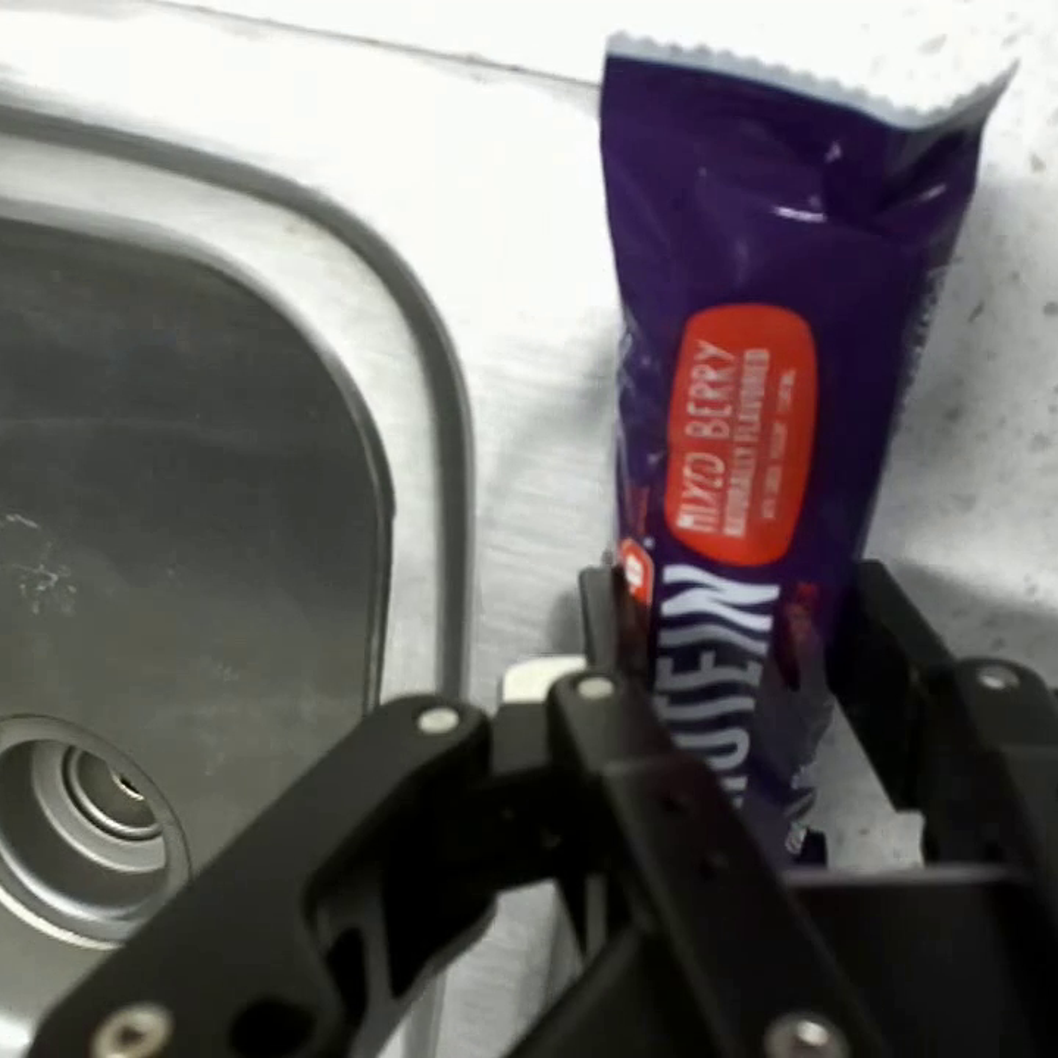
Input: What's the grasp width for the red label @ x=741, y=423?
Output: 18 millimeters
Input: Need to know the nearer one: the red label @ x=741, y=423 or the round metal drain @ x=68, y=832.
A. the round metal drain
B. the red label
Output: B
